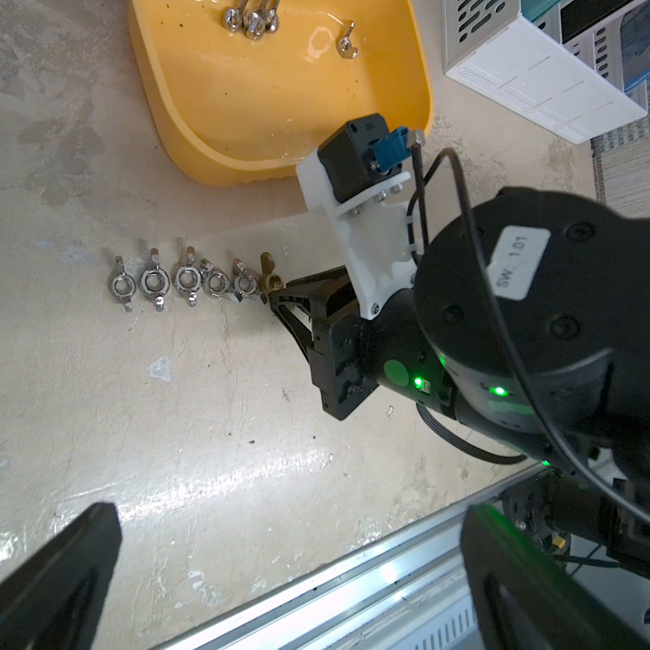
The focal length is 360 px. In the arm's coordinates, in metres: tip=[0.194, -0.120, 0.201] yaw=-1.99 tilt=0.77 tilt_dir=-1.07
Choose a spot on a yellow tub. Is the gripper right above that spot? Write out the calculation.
Yellow tub: pixel (275, 102)
Where the gripper would land: (161, 423)
Gap right in the image ≈ 0.081 m
Gap up in the image ≈ 0.250 m
Image right, in the arm's axes = (cos(yaw), sin(yaw)) = (cos(-1.99), sin(-1.99)) = (-0.407, -0.913)
Image up, in the arm's axes = (-sin(yaw), cos(yaw)) = (0.913, -0.407)
Move = gap right · image right + gap up · image up = 0.081 · (-0.407, -0.913) + 0.250 · (0.913, -0.407) = (0.195, -0.176) m
Target = tip + move = (0.194, -0.120) + (0.195, -0.176) = (0.389, -0.296) m
Length of the move = √(0.195² + (-0.176)²) = 0.263 m
Lined up (within 0.02 m)? 0.263 ≥ 0.02, so no
